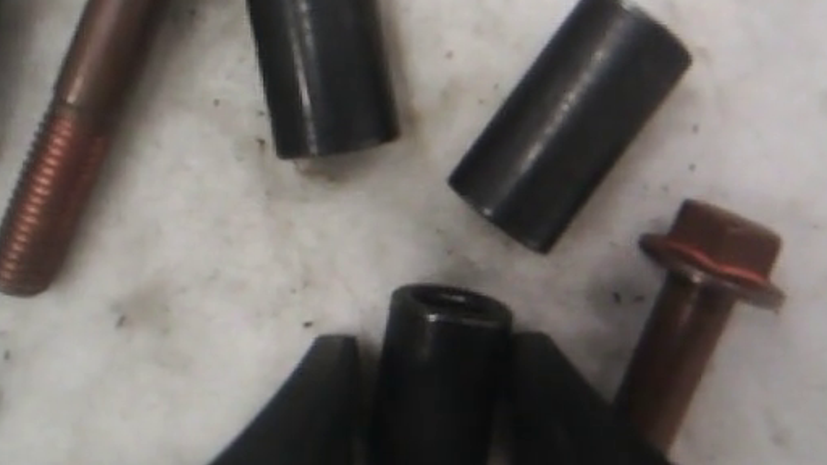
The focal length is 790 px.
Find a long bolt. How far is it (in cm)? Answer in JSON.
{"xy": [86, 79], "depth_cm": 10.6}
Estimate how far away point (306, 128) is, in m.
0.103
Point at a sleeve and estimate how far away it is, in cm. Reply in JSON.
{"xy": [430, 449], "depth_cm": 10.7}
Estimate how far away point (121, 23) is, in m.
0.105
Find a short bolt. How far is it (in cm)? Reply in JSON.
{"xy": [695, 304], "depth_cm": 11.1}
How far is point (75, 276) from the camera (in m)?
0.118
